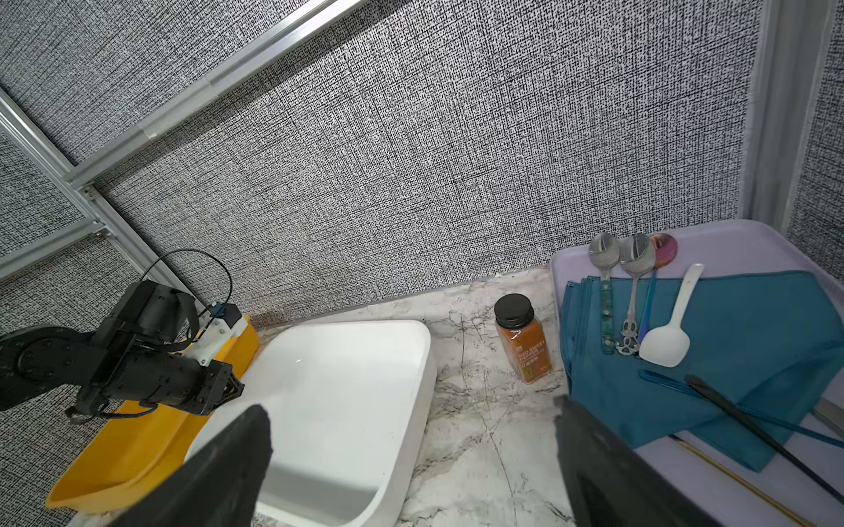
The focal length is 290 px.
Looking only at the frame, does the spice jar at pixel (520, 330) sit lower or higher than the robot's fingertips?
The spice jar at pixel (520, 330) is higher in the frame.
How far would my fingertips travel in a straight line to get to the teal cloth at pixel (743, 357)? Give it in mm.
Measured from the fingertips, the teal cloth at pixel (743, 357) is 394 mm away.
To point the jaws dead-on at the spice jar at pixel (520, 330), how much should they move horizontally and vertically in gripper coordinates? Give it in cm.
The alignment correction needed for the spice jar at pixel (520, 330) in the gripper frame is 12.4 cm right and 13.6 cm down.
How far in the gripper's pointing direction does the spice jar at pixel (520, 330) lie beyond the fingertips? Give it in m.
Counting only the direction the gripper points, the spice jar at pixel (520, 330) is ahead of the jaw tips by 0.207 m.
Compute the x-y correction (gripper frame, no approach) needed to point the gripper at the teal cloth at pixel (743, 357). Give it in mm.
The sideways and vertical offset from the gripper's axis to the teal cloth at pixel (743, 357) is 334 mm right and 131 mm down.
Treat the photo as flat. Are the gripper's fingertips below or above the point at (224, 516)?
In the photo, the gripper's fingertips are above the point at (224, 516).
